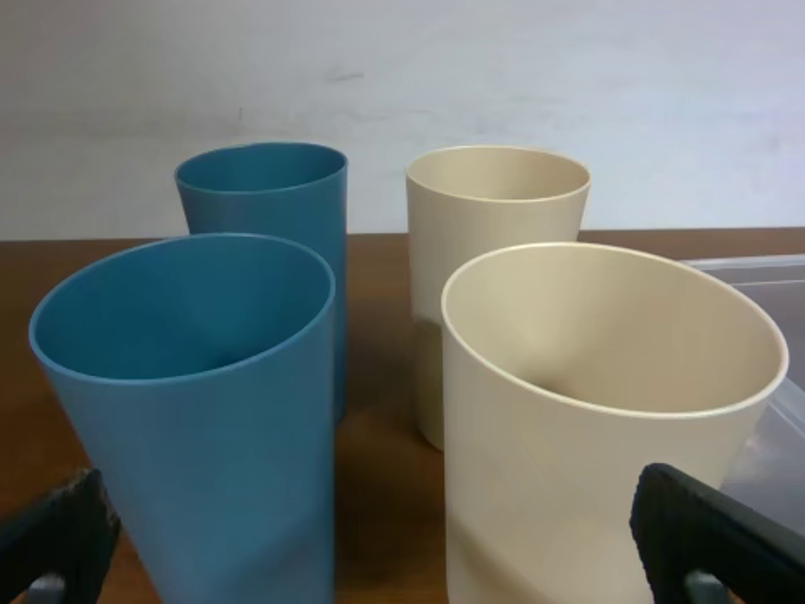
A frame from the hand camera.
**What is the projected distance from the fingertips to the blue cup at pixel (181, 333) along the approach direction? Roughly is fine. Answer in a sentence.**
For the fingertips to be even with the blue cup at pixel (181, 333), the arm must advance 11 cm.

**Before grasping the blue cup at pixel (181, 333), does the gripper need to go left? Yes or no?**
yes

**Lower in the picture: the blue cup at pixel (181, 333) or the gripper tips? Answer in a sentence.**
In the picture, the gripper tips appear lower than the blue cup at pixel (181, 333).

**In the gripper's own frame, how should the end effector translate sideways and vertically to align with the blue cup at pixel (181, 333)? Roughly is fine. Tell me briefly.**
You'd move 7 cm to the left and 3 cm down.

